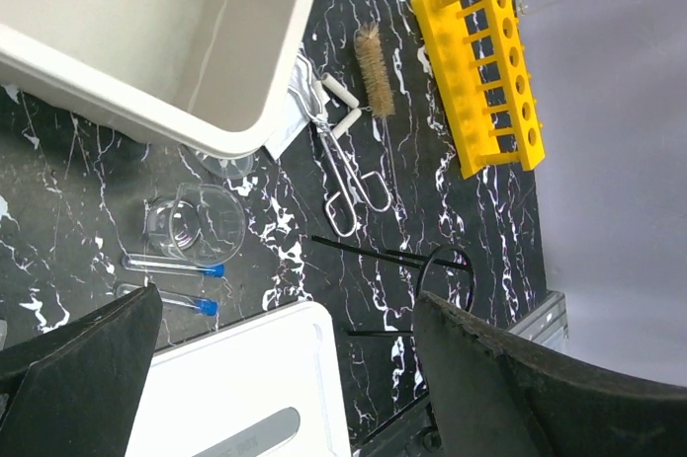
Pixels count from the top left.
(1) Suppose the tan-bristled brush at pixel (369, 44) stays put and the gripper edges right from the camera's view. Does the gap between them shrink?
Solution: yes
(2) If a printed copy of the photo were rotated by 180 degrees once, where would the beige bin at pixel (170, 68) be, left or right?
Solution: right
